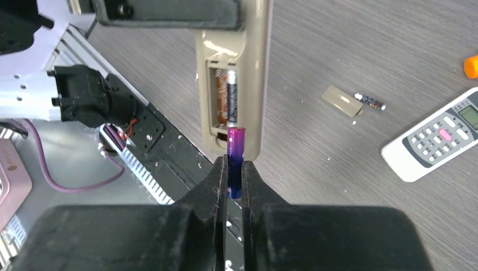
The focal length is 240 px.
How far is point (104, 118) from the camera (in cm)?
40.7
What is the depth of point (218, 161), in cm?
13.6
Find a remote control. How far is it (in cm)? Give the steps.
Position in the image: (442, 136)
Endpoints: (427, 117), (453, 157)
Span in the image = sqrt((453 - 427)^2 + (157 - 117)^2) = 48 px
Actual span: about 5.5 cm
Distance from the camera = focal length * actual span / span in the image = 240 * 5.5 / 48 = 27.5 cm
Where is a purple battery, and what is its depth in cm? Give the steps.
Position in the image: (236, 132)
Endpoints: (233, 198), (236, 128)
Span in the image = sqrt((236 - 233)^2 + (198 - 128)^2) = 70 px
Actual span: about 3.9 cm
Distance from the camera = focal length * actual span / span in the image = 240 * 3.9 / 70 = 13.4 cm
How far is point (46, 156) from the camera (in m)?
0.594
